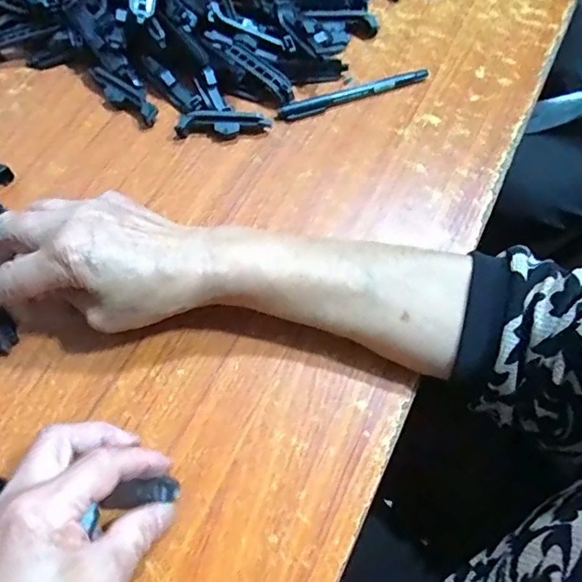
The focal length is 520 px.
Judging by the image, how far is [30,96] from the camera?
0.440 metres

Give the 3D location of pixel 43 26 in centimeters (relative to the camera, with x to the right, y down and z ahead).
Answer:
(-21.1, -22.6, 44.1)

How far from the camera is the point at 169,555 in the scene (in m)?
0.296

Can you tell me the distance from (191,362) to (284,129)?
8.26 inches

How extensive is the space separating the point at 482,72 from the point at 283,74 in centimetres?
18.1

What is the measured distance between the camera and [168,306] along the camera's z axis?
0.309 meters

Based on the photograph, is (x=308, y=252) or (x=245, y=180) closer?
(x=308, y=252)

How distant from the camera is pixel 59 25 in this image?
0.438 m

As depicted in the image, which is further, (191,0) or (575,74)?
(575,74)

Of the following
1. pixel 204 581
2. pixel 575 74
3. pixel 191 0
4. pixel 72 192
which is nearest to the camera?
pixel 204 581

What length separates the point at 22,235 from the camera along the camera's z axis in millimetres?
306

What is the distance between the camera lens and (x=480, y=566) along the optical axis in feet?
1.014

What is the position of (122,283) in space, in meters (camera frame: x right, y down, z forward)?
(-0.098, -0.004, 0.299)

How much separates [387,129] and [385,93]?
3.7 centimetres

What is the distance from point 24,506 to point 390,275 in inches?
8.89

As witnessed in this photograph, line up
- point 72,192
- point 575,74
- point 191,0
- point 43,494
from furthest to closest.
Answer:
point 575,74 → point 191,0 → point 72,192 → point 43,494

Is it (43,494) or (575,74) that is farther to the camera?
(575,74)

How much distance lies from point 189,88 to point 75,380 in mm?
253

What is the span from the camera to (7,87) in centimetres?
44.5

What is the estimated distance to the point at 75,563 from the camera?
231 mm

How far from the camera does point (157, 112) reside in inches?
16.73

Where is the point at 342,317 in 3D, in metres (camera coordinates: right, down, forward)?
(0.032, 0.017, 0.319)

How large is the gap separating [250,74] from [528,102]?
0.241 meters
